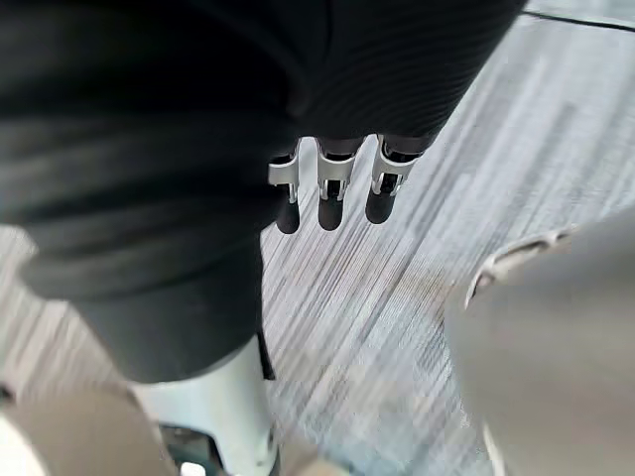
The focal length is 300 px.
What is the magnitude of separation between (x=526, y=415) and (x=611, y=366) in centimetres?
5.2

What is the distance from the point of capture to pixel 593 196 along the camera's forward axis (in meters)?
0.44

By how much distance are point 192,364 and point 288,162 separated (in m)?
0.10

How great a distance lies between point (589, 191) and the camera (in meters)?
0.44

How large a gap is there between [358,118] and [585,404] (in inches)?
6.59

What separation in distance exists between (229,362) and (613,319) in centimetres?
17.2

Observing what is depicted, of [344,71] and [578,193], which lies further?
[578,193]

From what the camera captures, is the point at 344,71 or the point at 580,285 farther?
the point at 580,285

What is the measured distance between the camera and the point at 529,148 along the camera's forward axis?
0.48 meters

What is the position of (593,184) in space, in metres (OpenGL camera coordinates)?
(0.419, 0.098, -0.442)

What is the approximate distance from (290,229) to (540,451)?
0.17m

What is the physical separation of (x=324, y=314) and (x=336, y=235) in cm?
15.3

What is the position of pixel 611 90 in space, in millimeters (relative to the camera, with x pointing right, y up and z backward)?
(452, 241, -440)

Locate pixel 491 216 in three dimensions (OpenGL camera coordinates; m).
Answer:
(0.293, 0.056, -0.486)

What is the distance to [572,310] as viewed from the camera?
0.16m

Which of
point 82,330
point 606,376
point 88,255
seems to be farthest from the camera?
point 82,330

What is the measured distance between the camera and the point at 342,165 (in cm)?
14.4

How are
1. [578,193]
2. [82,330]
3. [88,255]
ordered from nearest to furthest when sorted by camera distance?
[88,255] → [578,193] → [82,330]

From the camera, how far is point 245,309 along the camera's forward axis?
0.07m

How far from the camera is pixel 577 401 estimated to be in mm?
142

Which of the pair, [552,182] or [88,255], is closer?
[88,255]

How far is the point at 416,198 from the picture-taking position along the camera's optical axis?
20.93 inches

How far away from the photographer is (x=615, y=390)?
0.13m
